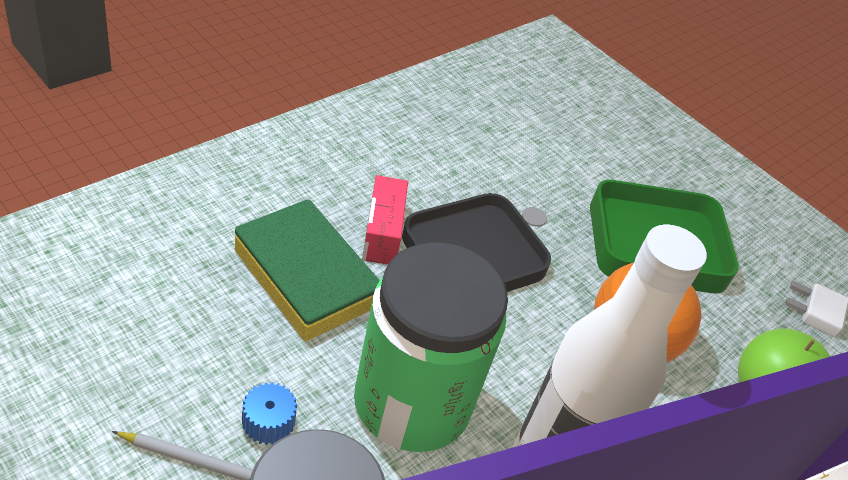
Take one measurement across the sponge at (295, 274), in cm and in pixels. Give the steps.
Actual span ≈ 7.1 cm
Edges: (269, 294), (342, 238)
Span in the image = √((342 - 269)² + (294 - 238)²) = 92 px
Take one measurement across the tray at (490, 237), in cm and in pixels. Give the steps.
Actual span ≈ 11.0 cm
Edges: (426, 209), (549, 263)
Span in the image = √((549 - 426)² + (263 - 209)²) = 134 px
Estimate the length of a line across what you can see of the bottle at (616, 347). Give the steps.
Actual span ≈ 5.5 cm
Edges: (572, 325), (665, 371)
Span in the image = √((665 - 572)² + (371 - 325)²) = 104 px
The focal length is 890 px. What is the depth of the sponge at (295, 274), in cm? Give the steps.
Depth = focal length × actual span / span in the image = 890 × 7.1 / 92 = 68.7 cm
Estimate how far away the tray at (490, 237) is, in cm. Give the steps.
Depth = focal length × actual span / span in the image = 890 × 11.0 / 134 = 73.1 cm
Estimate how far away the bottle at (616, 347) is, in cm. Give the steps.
Depth = focal length × actual span / span in the image = 890 × 5.5 / 104 = 47.1 cm
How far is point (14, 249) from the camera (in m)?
0.649
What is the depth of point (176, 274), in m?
0.659
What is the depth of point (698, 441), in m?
0.462
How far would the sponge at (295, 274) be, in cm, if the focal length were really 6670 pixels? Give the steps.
Depth = focal length × actual span / span in the image = 6670 × 7.1 / 92 = 514.8 cm
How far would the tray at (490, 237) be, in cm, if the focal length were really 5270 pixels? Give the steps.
Depth = focal length × actual span / span in the image = 5270 × 11.0 / 134 = 432.6 cm
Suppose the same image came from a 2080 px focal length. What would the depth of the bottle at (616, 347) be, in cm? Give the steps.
Depth = focal length × actual span / span in the image = 2080 × 5.5 / 104 = 110.0 cm
